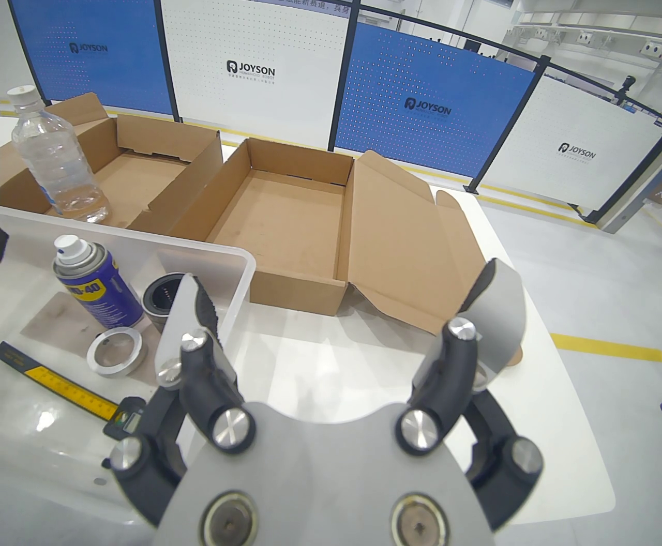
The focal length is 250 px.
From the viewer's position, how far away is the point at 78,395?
0.206m

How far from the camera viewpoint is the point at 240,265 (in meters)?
0.243

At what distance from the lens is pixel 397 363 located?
289 mm

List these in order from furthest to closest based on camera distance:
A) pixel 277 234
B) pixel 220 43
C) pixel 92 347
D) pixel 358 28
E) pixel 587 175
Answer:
pixel 587 175
pixel 220 43
pixel 358 28
pixel 277 234
pixel 92 347

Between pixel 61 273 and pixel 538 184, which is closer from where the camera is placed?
pixel 61 273

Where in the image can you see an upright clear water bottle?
[54,154]

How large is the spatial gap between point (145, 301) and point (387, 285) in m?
0.247

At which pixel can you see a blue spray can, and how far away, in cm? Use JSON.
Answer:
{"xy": [96, 287], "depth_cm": 20.6}

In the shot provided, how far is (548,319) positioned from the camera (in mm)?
1407

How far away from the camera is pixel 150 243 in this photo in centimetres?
23.2

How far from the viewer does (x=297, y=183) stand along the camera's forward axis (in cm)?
50.0

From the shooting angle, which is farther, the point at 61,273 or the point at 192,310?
the point at 61,273

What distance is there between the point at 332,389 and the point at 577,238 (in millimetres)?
2941

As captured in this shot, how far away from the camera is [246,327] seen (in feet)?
0.945

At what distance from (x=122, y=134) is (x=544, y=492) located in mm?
819

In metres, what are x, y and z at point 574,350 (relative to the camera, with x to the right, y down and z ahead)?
(1.349, 0.485, 1.281)

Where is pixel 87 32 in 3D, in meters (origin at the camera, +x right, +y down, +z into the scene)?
(-2.056, -1.953, 1.785)

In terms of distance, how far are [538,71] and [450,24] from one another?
90.7cm

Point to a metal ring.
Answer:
(114, 352)

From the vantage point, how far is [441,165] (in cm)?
234.6
